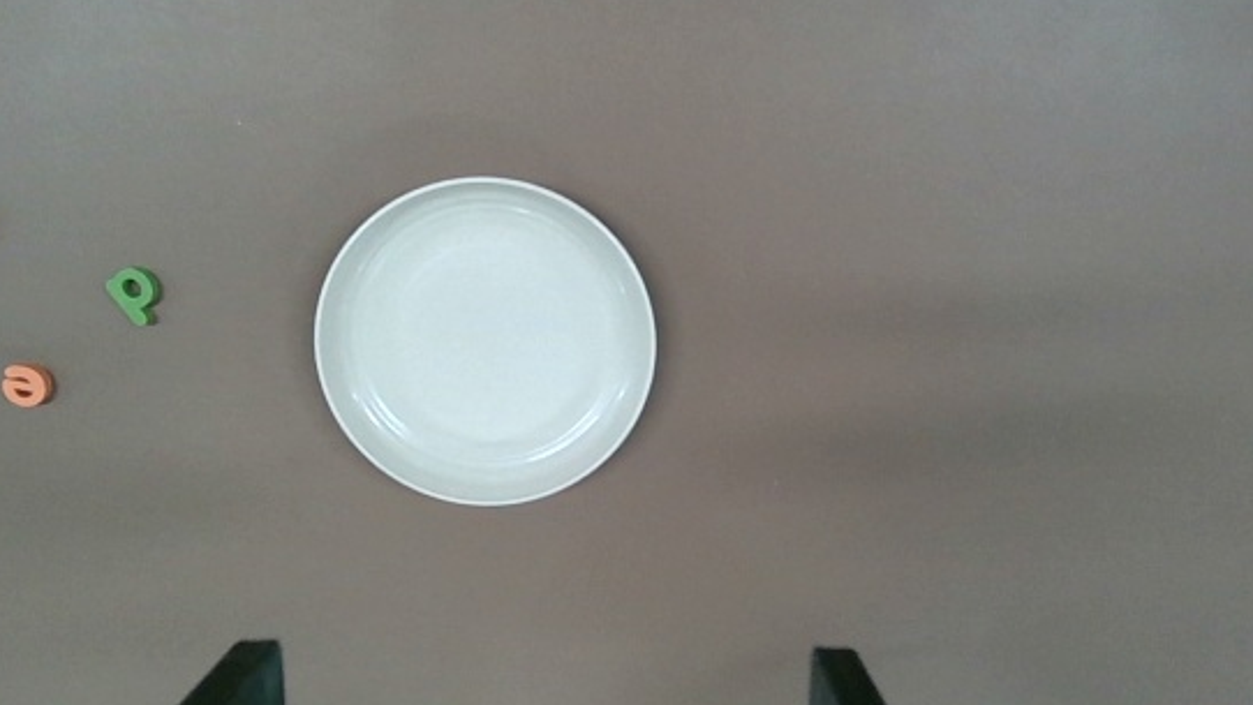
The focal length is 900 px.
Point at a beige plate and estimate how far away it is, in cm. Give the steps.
Location: (486, 340)
Edge pixels: (313, 342), (657, 342)
Size in pixels = 657 - 313 = 344 px
True size ≈ 20.0 cm
Distance from the camera = focal length × true size / size in pixels = 900 × 20.0 / 344 = 52.3 cm
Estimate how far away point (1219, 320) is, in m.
0.564
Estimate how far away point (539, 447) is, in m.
0.559
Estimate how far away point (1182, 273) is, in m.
0.555
